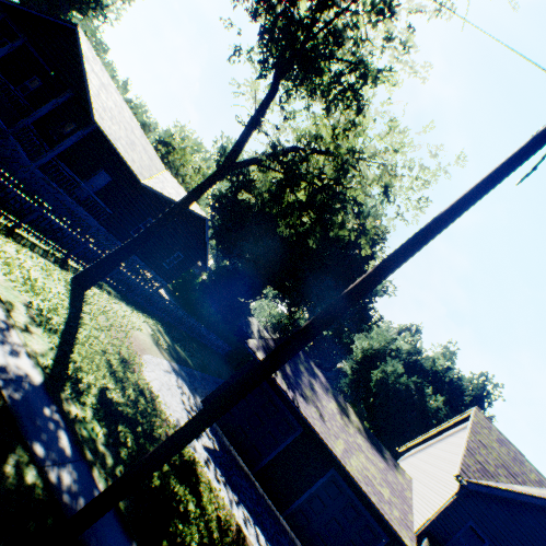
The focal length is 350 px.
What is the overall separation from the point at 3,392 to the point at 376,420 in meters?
53.2

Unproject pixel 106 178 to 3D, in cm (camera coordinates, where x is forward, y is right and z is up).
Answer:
(2207, -999, 555)

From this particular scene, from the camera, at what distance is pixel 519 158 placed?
452cm

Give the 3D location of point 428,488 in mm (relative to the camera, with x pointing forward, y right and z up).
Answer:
(15890, 7557, -10492)

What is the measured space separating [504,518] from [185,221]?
24.2 m

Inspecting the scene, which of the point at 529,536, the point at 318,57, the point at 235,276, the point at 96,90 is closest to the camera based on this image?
the point at 318,57

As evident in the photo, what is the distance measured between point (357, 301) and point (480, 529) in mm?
15540

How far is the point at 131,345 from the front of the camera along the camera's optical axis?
13658 mm

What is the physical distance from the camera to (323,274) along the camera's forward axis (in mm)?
47297

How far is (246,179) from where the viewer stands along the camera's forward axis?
130 feet

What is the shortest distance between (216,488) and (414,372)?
45.4 m

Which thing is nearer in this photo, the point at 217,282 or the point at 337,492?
the point at 337,492

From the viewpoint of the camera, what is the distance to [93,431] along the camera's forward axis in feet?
24.1

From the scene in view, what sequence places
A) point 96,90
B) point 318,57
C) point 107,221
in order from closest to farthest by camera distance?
point 318,57, point 96,90, point 107,221

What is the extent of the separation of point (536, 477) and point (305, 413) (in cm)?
1363

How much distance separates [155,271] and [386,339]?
125ft

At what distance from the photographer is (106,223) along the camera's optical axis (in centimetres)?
2115

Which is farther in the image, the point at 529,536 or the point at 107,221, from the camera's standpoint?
the point at 107,221

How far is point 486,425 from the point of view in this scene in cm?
1842

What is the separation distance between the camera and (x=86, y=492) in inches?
225

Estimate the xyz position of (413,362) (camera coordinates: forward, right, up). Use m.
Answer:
(50.16, 20.79, -13.41)

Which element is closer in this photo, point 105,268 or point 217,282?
point 105,268

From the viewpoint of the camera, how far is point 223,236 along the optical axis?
42.2m
